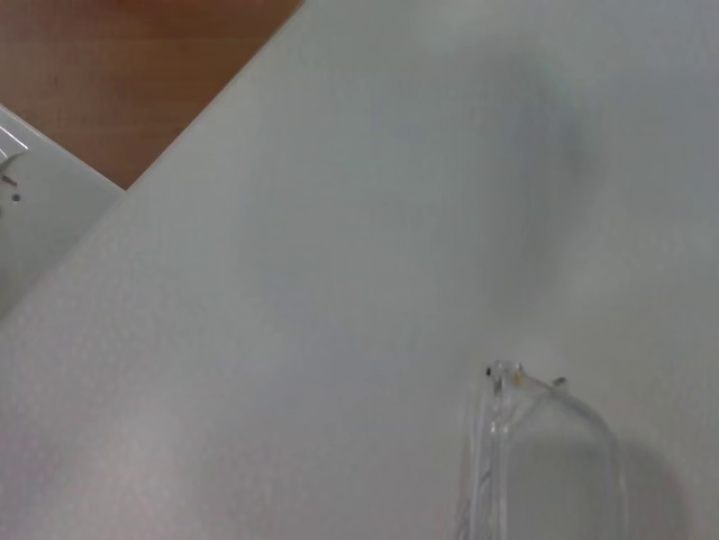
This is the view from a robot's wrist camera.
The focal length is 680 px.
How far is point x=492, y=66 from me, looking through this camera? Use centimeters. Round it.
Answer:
22
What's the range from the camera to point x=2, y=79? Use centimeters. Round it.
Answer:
91
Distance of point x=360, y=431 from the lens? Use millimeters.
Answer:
179
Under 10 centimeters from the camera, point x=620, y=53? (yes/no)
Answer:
no
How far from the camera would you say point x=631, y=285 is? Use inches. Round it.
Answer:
8
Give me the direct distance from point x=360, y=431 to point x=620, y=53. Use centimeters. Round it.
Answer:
16
